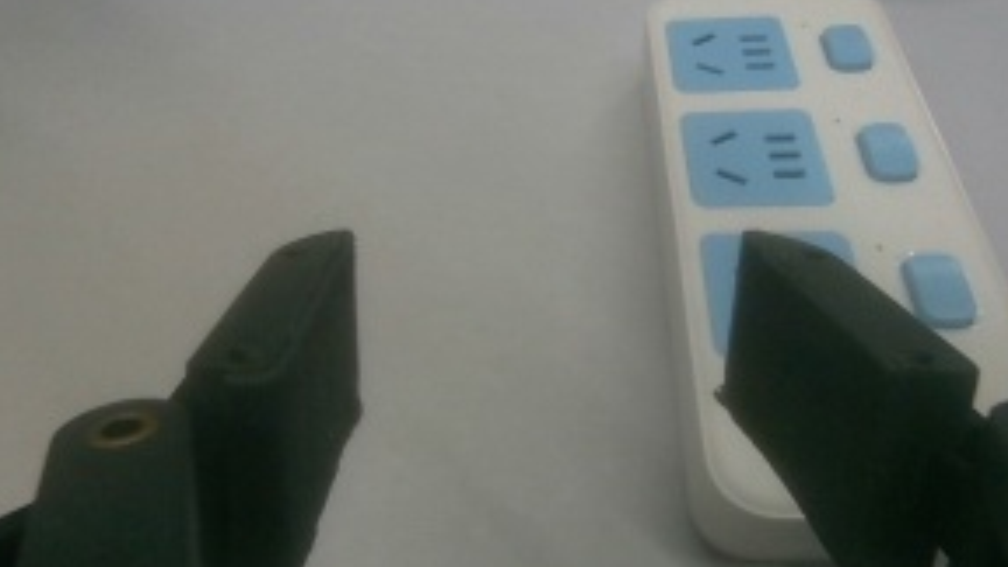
If I poke the top switch at (841, 40) on its right side, will it slide toward the centre of the photo?
=> yes
Which of the small blue switch at (936, 278) or the top switch at (841, 40) sits with a smaller gap to the image's upper border?
=> the top switch
